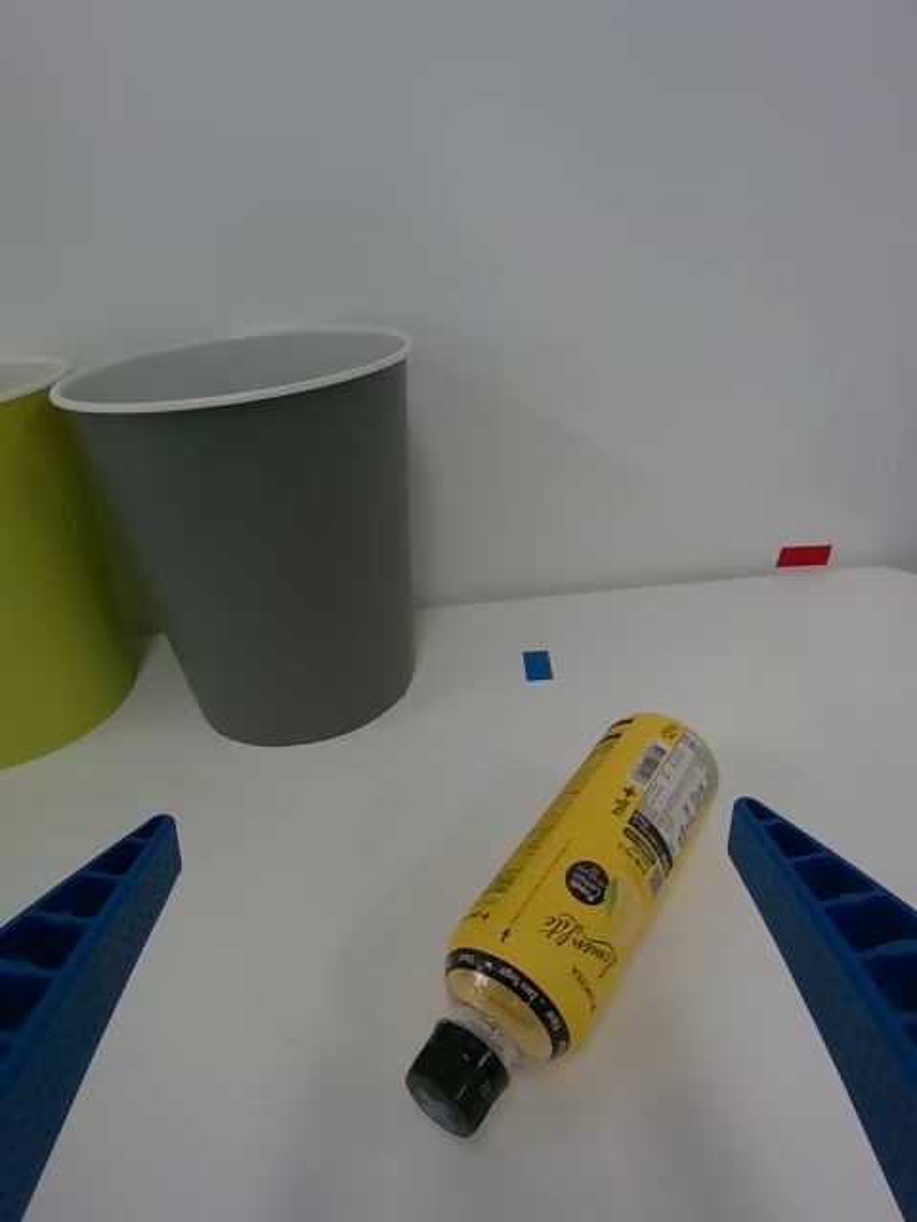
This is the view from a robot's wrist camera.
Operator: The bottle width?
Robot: 6.1 cm
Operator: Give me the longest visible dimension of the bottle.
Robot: 20.6 cm
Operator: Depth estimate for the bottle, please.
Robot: 29.8 cm
